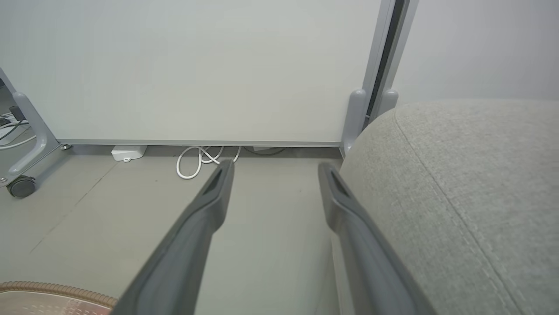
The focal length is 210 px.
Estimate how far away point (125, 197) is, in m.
0.58
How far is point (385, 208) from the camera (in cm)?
18.7
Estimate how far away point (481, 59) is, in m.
0.47
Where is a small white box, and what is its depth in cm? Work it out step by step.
Location: (125, 152)
Opposite edges: (111, 153), (143, 153)
Span in the image = 143 − 111 = 32 px
Actual span ≈ 10.0 cm
Distance = focal length × actual span ÷ span in the image = 210 × 10.0 ÷ 32 = 65.6 cm
